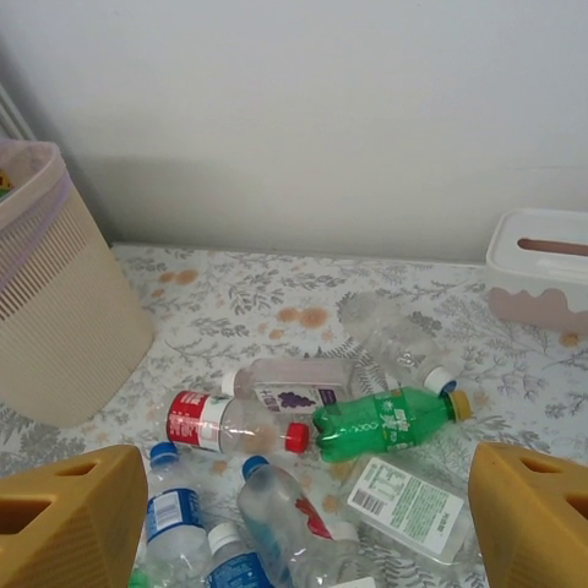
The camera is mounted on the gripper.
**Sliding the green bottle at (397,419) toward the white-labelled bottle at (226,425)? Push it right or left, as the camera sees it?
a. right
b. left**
b

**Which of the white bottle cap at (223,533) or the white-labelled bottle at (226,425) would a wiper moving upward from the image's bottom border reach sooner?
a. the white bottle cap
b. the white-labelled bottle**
a

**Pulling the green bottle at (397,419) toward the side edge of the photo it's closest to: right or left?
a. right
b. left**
a

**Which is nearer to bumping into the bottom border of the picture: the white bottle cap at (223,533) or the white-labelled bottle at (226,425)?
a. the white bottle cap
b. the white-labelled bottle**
a

